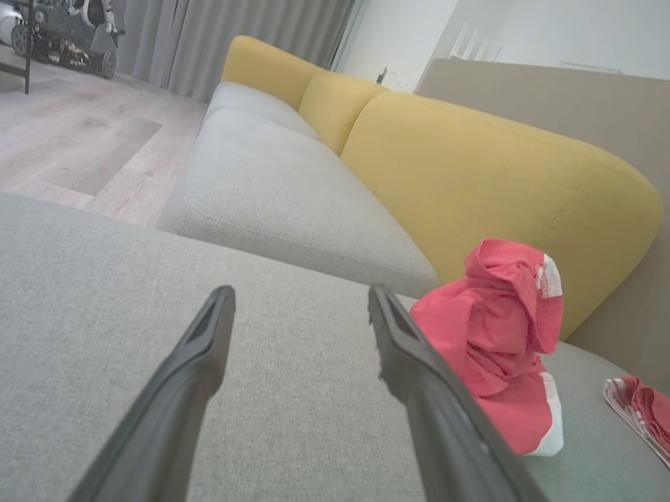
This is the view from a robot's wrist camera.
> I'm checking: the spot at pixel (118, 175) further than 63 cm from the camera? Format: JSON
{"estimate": true}
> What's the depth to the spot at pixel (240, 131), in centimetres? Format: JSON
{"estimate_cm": 102.1}
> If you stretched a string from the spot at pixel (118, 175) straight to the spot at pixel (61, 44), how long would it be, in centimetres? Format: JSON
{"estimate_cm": 195.9}
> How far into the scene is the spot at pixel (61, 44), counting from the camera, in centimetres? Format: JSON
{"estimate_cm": 225.6}
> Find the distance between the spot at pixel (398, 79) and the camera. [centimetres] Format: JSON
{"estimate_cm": 199.4}
